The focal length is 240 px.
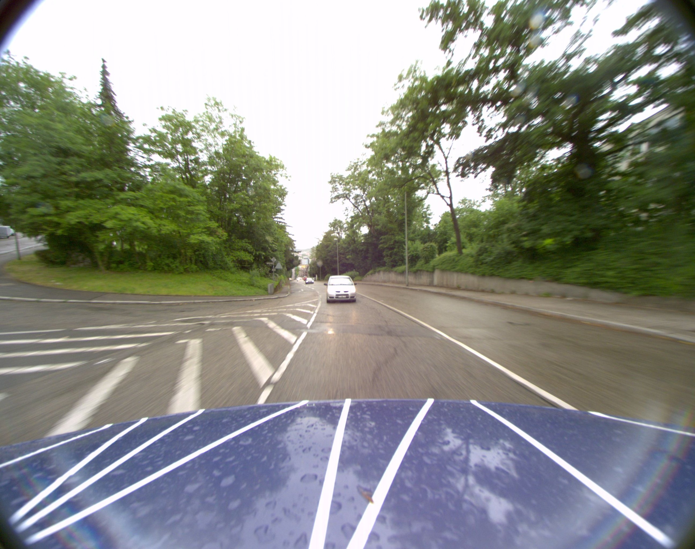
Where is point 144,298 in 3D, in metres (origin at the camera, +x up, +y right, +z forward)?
(-1.20, -11.55, 13.82)

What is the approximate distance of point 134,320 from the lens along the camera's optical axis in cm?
928

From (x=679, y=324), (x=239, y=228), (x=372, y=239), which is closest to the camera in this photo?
(x=679, y=324)

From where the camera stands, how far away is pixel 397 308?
11.0m

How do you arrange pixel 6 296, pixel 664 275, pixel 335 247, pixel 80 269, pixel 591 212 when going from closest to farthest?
pixel 664 275
pixel 591 212
pixel 6 296
pixel 80 269
pixel 335 247

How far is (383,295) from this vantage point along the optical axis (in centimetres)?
1746

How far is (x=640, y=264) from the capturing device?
7824 mm

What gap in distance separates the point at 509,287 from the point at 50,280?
26064 mm

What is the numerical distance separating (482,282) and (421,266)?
8.94 metres

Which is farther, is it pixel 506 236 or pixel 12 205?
pixel 12 205

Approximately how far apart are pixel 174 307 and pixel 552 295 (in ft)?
60.3

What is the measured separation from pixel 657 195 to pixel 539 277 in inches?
192

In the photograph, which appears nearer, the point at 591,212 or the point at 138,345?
the point at 138,345

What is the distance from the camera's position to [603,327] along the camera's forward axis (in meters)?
6.16

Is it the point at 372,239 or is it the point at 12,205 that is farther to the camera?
the point at 372,239

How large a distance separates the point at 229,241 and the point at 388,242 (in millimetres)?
18401

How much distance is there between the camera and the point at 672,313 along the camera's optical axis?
6.98m

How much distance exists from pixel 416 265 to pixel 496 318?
17.5 metres

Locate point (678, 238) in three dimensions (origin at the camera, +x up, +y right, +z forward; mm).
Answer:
(1226, 10597, 7848)

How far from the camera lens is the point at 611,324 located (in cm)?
624

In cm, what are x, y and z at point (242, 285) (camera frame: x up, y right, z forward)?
(-76, -955, 2192)

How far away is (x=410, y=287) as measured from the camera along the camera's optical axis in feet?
70.4

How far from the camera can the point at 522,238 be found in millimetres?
11410
